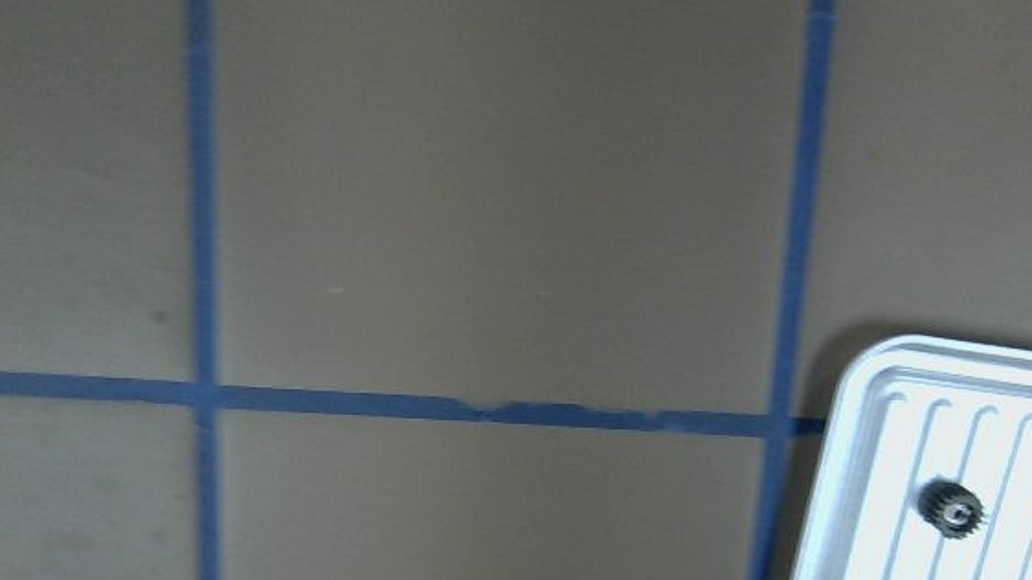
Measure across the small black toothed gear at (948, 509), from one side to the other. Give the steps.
Real span ≈ 2.2 cm
Edges: (933, 526), (967, 488)
Apparent span = √((967 − 933)² + (526 − 488)²) = 51 px
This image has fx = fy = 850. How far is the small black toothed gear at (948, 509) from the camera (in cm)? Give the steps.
Distance from the camera = focal length × real span / apparent span = 850 × 2.2 / 51 = 36.7 cm
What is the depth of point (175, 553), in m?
0.37
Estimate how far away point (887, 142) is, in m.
0.33
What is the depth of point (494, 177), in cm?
33.6
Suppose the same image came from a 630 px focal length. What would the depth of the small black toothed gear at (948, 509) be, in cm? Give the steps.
Distance from the camera = focal length × real span / apparent span = 630 × 2.2 / 51 = 27.2 cm
